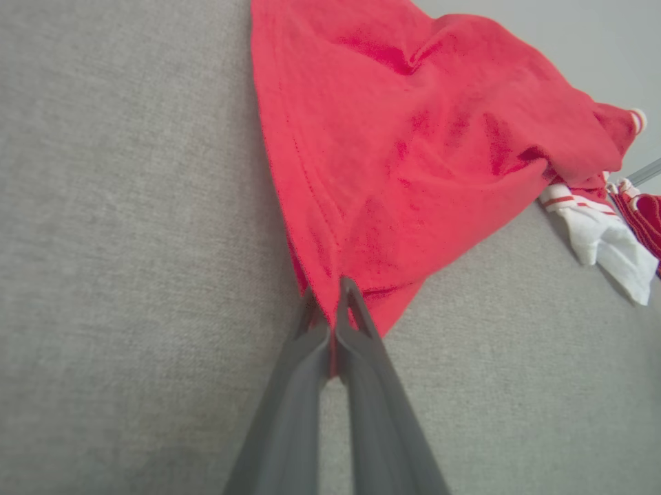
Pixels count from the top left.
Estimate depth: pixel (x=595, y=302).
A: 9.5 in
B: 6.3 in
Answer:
A
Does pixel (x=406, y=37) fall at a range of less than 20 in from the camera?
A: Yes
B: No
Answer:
A
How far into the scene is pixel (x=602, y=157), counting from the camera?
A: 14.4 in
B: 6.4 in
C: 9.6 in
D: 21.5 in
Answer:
C
